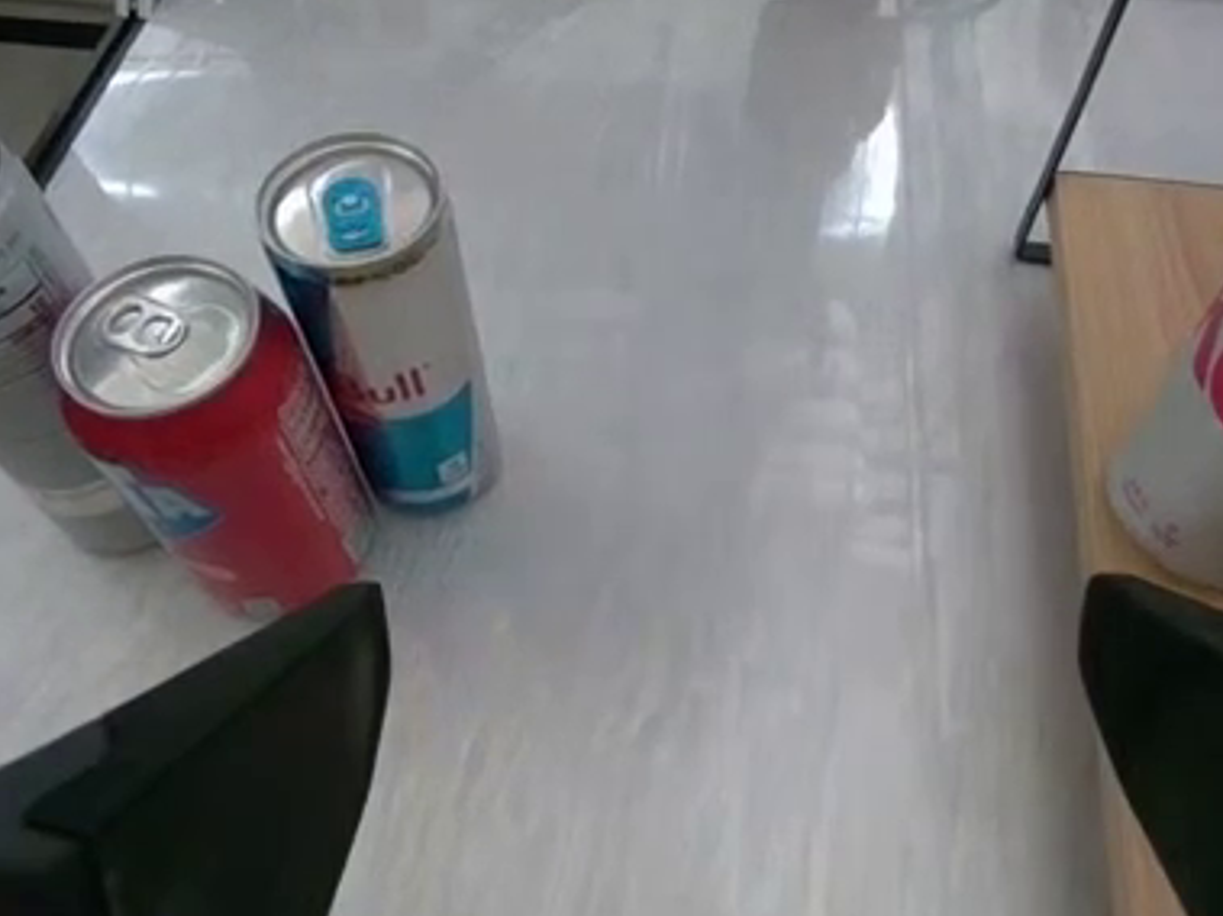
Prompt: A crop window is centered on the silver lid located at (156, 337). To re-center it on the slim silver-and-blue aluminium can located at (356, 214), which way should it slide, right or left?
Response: Right.

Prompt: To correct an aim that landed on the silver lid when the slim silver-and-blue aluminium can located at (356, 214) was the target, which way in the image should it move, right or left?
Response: Right.

